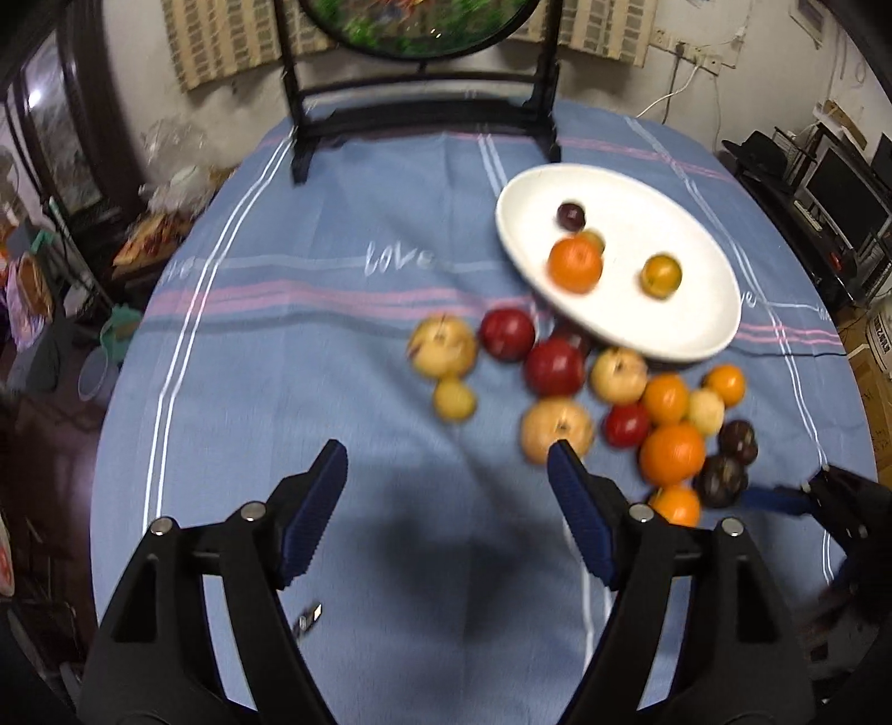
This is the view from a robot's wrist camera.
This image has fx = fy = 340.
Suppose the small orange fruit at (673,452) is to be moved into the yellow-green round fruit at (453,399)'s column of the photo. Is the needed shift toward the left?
yes
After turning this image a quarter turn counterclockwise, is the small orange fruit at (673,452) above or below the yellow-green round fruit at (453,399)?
above
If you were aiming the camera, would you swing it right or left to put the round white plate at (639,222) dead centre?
right
